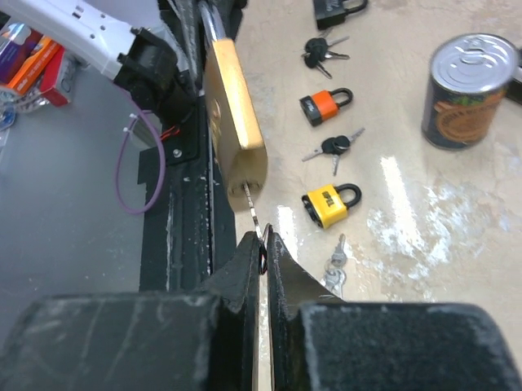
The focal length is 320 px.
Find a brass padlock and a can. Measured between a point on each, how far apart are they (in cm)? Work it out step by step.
Brass padlock: at (238, 140), depth ~ 11.0 cm
Can: at (474, 67), depth ~ 30.4 cm
Offset in the image plane ~ 23.4 cm
Depth offset = 30.4 - 11.0 = 19.4 cm
Total distance = sqrt(offset in the image plane**2 + depth offset**2) = sqrt(23.4**2 + 19.4**2) = 30.4 cm
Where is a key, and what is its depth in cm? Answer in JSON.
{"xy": [327, 148], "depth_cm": 43.4}
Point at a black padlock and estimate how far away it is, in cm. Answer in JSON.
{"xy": [325, 15], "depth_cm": 51.1}
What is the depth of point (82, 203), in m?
0.558
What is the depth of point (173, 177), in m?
0.511
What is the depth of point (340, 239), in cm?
39.1
